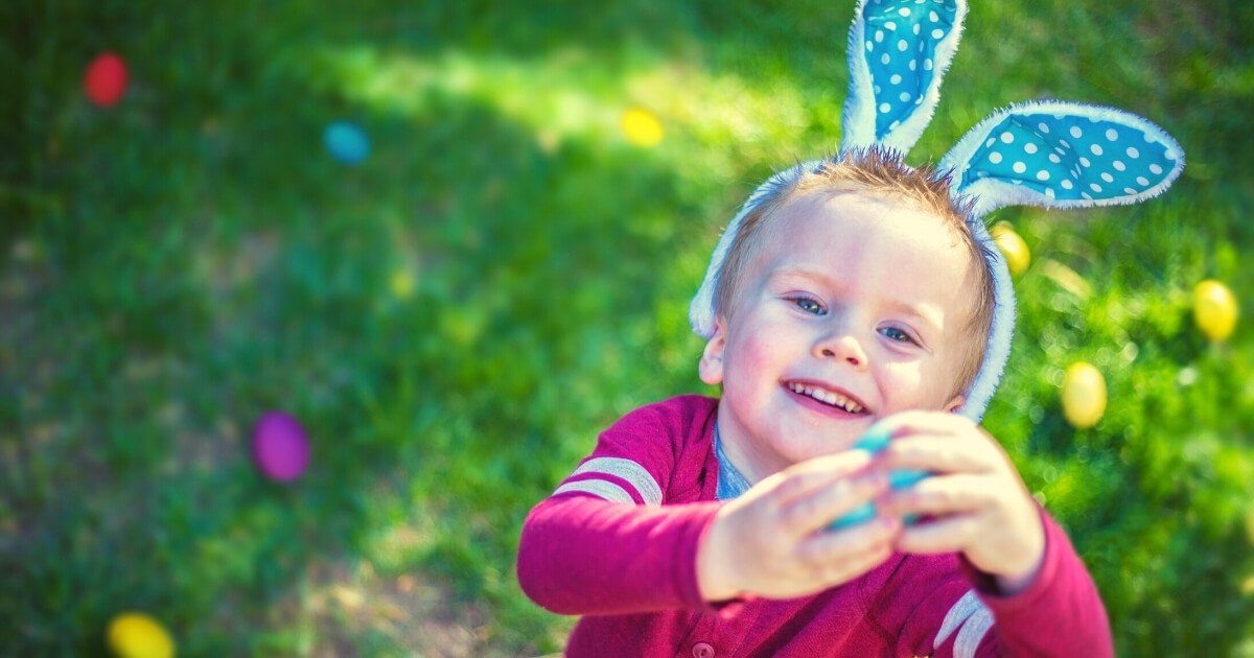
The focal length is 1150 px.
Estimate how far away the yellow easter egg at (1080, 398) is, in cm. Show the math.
Edges: (1082, 361), (1082, 428)
Real size ≈ 13.1 cm
Apparent size = 428 - 361 = 67 px
Distance from the camera = focal length · real size / apparent size = 1150 · 13.1 / 67 = 224.9 cm
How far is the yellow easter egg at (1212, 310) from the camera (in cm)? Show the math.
Edges: (1215, 280), (1215, 341)
Real size ≈ 12.8 cm
Apparent size = 341 - 280 = 61 px
Distance from the camera = focal length · real size / apparent size = 1150 · 12.8 / 61 = 241.3 cm
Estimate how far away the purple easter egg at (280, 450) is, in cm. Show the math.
Edges: (280, 410), (280, 482)
Real size ≈ 13.9 cm
Apparent size = 482 - 410 = 72 px
Distance from the camera = focal length · real size / apparent size = 1150 · 13.9 / 72 = 222.0 cm
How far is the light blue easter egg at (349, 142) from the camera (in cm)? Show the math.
Edges: (323, 142), (370, 142)
Real size ≈ 11.2 cm
Apparent size = 370 - 323 = 47 px
Distance from the camera = focal length · real size / apparent size = 1150 · 11.2 / 47 = 274.0 cm
